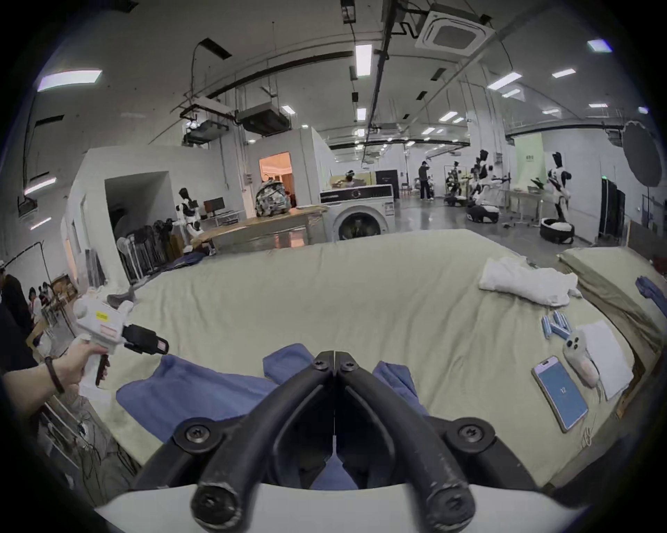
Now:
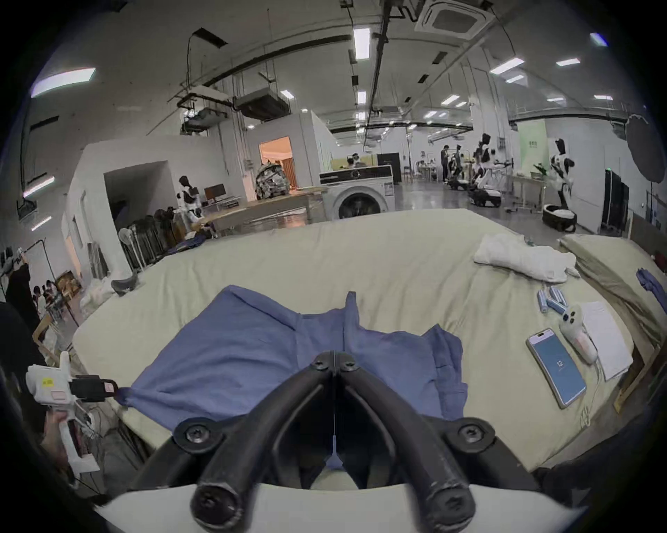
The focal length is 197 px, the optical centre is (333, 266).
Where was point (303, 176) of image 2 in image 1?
[302, 192]
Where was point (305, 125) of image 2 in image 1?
[305, 141]
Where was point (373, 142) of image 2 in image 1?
[371, 158]
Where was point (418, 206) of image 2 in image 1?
[416, 224]
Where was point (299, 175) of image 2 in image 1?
[298, 191]
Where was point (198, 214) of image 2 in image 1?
[197, 228]
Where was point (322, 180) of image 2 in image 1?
[323, 199]
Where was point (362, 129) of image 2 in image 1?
[360, 146]
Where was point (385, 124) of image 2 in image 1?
[383, 141]
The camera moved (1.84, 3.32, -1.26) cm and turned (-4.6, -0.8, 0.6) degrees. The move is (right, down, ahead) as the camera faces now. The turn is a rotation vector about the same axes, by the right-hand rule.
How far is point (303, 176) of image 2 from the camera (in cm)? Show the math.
Match in image 1: (302, 192)
Lens distortion: too large to triangulate
Depth: about 567.3 cm
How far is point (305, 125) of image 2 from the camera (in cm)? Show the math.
Match in image 1: (305, 141)
Lens distortion: too large to triangulate
Depth: about 493.2 cm
